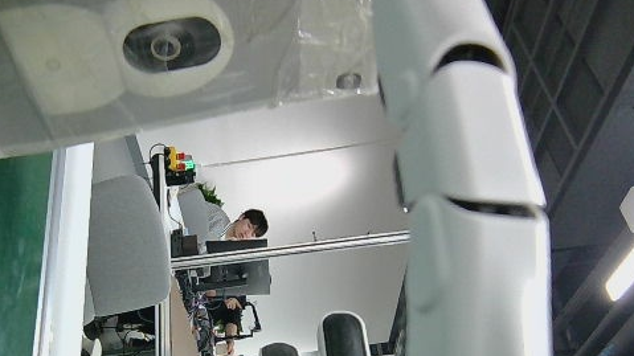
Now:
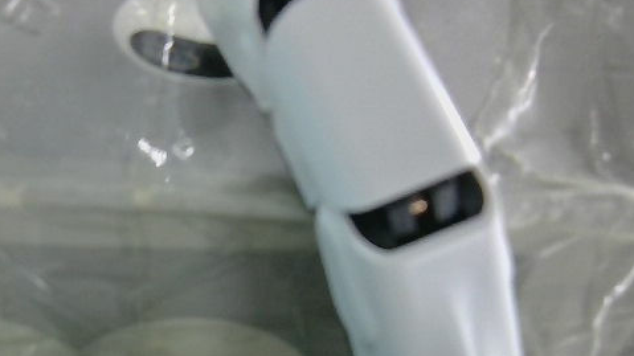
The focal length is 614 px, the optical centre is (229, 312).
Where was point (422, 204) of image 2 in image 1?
moved
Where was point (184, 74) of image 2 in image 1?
out of view
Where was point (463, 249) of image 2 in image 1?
moved
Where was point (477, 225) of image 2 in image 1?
moved
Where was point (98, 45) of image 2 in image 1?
out of view
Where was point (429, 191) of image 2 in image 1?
moved
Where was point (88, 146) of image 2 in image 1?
out of view
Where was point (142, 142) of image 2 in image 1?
out of view
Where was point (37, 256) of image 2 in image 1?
out of view
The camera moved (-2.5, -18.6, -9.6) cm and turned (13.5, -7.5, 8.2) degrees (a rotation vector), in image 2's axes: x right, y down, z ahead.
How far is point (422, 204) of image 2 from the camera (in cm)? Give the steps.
Match in image 1: it moved, so can't triangulate
Depth by eye ≈ 7.2 cm
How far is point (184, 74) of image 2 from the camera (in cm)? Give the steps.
Match in image 1: out of view, so can't triangulate
Depth by eye ≈ 10.6 cm
